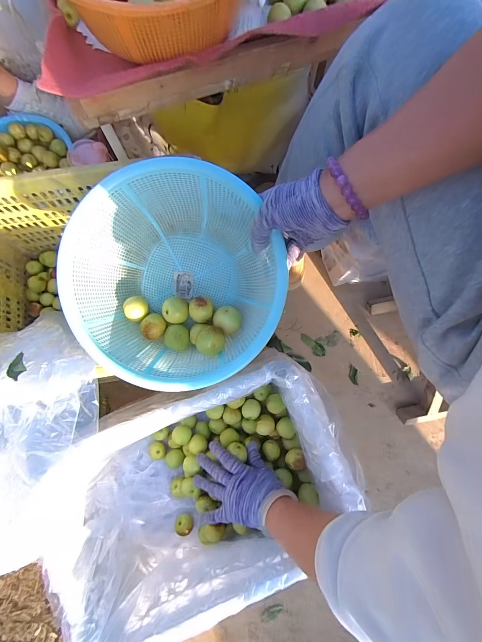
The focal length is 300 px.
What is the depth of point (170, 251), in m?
0.325
